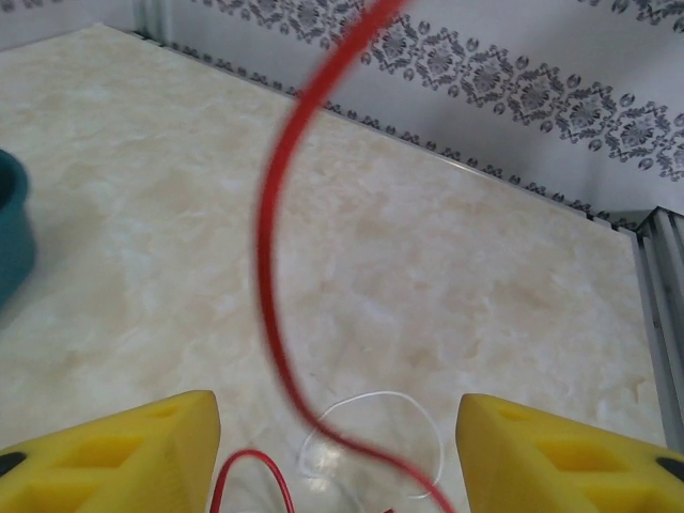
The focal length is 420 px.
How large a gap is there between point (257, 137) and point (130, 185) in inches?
5.59

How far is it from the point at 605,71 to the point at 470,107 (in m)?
0.14

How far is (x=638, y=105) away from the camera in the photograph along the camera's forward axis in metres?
0.45

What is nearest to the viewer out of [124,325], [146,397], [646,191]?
[146,397]

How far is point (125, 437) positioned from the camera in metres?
0.07

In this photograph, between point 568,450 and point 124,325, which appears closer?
point 568,450

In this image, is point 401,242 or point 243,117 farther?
point 243,117

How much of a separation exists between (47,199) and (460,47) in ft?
1.47

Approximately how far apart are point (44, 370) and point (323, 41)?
1.597ft

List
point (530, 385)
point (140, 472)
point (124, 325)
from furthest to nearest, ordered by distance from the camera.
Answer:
point (530, 385) → point (124, 325) → point (140, 472)

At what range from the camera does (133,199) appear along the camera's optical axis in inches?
13.37

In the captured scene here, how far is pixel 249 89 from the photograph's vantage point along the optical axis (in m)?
0.51

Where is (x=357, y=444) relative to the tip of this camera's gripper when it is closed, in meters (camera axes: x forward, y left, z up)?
(0.146, -0.012, -0.071)

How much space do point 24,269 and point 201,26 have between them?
1.585 ft

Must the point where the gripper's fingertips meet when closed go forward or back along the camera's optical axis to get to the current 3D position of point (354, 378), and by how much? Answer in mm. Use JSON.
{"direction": "forward", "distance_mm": 174}

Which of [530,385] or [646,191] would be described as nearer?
[530,385]

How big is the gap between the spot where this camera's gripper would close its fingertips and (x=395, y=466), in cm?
16.7

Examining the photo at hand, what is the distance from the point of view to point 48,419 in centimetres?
21.6

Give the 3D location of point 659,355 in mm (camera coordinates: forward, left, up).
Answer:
(335, -262, -77)

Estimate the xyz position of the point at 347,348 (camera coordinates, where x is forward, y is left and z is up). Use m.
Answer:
(0.283, -0.009, -0.060)

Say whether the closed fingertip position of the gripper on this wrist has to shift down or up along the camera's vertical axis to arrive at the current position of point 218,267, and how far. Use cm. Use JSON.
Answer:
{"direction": "up", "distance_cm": 2.9}

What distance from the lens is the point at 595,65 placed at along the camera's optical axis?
441mm

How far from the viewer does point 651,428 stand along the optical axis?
0.29m

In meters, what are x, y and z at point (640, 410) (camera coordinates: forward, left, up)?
(0.293, -0.216, -0.106)

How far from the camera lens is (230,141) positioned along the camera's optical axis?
0.42 meters

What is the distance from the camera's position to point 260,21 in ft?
1.84

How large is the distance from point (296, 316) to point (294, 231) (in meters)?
0.09
